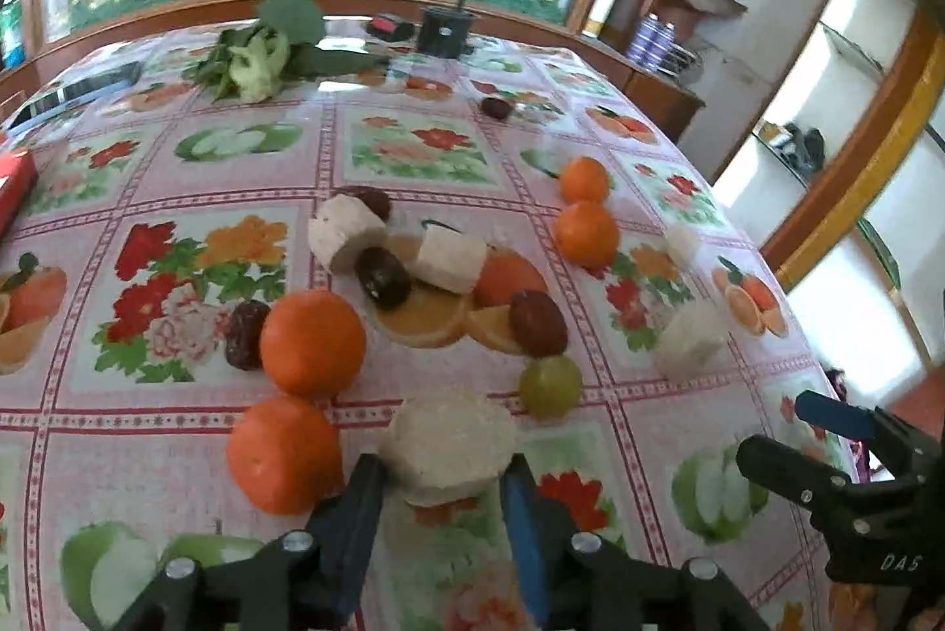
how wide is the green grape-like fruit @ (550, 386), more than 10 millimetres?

Yes

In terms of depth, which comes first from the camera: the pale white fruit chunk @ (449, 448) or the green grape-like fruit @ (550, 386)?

The pale white fruit chunk, I think.

